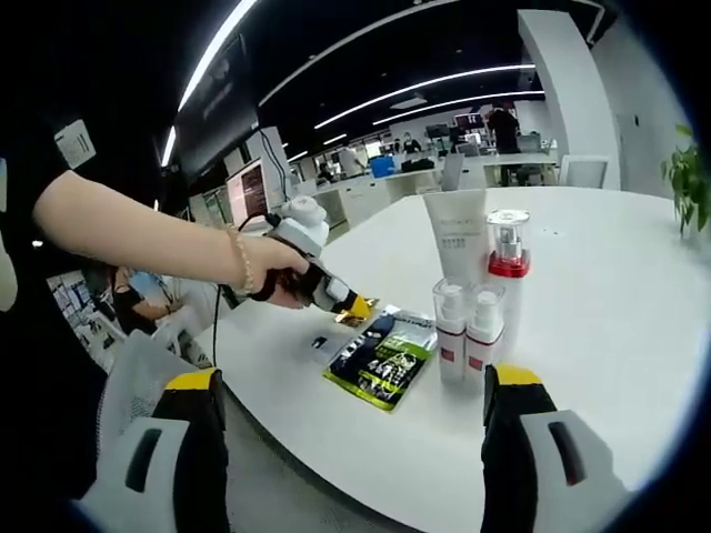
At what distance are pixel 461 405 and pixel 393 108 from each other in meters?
6.218

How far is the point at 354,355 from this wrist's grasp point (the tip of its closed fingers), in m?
0.191

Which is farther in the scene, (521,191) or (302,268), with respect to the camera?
(521,191)

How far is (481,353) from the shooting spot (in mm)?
168

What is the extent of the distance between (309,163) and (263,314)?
542.1cm

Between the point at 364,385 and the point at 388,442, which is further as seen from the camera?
the point at 364,385

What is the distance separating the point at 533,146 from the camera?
2.424m

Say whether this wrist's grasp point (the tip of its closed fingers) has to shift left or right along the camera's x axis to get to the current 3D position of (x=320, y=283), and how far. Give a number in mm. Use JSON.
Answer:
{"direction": "left", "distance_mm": 53}

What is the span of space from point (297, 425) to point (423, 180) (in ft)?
10.252

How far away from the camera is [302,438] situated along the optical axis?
20.6 cm

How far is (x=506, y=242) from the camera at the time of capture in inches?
6.51

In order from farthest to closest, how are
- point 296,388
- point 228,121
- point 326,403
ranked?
point 228,121, point 296,388, point 326,403

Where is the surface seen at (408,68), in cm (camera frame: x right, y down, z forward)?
(100.0, -358.6, 301.2)

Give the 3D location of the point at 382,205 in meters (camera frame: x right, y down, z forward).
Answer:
(0.363, -0.742, 2.781)

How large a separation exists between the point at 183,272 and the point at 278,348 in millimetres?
233

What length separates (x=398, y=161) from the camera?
2873mm

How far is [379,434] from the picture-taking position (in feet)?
0.629

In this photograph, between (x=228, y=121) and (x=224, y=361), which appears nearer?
(x=224, y=361)

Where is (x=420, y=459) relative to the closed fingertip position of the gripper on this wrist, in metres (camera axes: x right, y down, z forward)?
(0.050, 0.119, 0.025)

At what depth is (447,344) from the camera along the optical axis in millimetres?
194

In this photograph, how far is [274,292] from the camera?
0.953ft

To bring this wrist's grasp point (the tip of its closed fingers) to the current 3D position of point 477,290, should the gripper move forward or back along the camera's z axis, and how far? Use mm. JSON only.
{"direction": "forward", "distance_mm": 38}

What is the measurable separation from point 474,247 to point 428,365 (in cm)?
15.1

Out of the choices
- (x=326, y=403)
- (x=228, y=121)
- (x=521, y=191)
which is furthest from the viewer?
(x=521, y=191)

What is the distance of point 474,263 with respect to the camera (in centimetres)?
19.9

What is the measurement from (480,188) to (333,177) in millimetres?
3001

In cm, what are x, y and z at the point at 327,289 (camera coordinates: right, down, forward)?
(-3.3, 2.9, 29.7)
